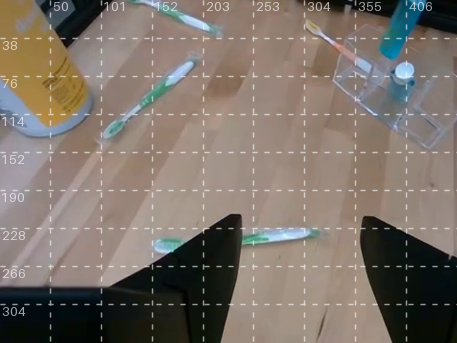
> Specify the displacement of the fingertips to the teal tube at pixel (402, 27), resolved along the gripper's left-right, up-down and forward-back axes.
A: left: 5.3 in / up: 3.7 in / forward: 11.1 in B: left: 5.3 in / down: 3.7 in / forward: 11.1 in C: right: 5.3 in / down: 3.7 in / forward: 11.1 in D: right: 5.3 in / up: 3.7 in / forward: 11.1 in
D
